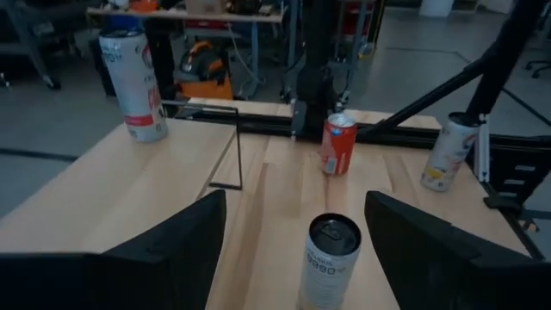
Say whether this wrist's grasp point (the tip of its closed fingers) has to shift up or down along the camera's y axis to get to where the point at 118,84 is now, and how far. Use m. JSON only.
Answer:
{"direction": "up", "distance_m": 0.117}

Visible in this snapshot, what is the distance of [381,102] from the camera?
2780 mm

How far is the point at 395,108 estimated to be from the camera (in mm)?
2682

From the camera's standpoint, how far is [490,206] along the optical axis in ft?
1.764

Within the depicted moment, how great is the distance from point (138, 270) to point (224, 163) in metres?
0.590

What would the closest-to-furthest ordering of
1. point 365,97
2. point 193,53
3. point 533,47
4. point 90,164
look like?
1. point 90,164
2. point 193,53
3. point 365,97
4. point 533,47

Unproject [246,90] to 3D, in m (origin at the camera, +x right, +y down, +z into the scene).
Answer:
(-0.312, -0.683, 2.838)

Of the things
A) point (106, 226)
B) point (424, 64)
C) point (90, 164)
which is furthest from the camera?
point (424, 64)

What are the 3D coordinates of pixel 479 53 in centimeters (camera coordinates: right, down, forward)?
(309.9, -159.3, 421.6)

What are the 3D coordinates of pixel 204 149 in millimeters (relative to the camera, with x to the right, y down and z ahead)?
(-109, -13, 419)

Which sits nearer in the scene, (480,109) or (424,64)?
(480,109)

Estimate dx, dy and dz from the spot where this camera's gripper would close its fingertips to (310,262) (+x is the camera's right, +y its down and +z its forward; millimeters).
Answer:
(25, 91, 184)

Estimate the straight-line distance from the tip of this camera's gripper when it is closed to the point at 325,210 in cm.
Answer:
43.0

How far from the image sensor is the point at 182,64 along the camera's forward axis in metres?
2.247

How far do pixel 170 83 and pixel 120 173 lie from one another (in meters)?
2.895

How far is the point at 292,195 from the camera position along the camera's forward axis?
1.825ft

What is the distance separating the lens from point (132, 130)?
16.10 inches

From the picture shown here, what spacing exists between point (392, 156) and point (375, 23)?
3824 millimetres

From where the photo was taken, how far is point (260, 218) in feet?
1.654

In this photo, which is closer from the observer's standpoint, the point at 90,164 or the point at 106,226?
the point at 106,226

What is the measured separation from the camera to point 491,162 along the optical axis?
0.681m

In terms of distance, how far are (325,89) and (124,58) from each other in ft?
1.357

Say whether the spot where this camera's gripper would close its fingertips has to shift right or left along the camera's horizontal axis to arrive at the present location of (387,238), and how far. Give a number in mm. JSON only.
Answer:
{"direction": "right", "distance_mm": 26}

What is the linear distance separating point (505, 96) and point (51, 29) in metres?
5.200

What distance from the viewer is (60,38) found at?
3294mm

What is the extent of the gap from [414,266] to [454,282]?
1.4 cm

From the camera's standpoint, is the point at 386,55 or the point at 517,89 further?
the point at 386,55
